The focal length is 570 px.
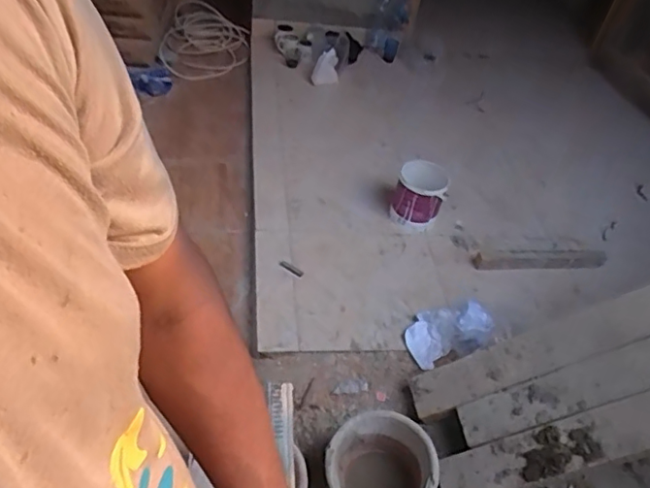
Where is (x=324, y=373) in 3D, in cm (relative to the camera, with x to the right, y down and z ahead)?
(-0.1, 36.1, 158.8)

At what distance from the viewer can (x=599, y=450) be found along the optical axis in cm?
119.5

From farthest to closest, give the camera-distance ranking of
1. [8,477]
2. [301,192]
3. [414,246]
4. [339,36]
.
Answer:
[339,36]
[301,192]
[414,246]
[8,477]

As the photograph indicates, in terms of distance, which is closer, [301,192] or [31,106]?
[31,106]

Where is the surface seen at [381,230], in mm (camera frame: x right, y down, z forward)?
(204, -49, 2032)

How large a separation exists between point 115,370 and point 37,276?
0.065 metres

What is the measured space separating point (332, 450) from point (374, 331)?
0.493 meters

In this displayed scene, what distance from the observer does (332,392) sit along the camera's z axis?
5.126 feet

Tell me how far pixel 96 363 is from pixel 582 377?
127.6cm

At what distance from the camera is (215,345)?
0.444m

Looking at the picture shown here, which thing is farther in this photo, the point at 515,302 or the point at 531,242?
the point at 531,242

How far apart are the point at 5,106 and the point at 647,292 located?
140.1cm

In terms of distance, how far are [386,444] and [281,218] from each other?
933 mm

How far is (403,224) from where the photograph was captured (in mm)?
2044

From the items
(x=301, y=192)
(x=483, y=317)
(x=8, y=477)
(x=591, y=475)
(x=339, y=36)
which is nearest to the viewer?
(x=8, y=477)

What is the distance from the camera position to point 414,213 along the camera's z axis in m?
2.015

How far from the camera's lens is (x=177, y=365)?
1.467ft

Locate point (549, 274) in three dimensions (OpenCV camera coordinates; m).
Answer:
(0.796, 0.107, 2.005)

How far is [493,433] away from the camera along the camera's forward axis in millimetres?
1343

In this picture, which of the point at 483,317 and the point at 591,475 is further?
the point at 483,317

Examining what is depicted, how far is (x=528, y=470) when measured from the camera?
1258 mm

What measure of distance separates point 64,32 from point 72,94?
0.088 ft

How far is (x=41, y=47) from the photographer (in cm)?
24.2
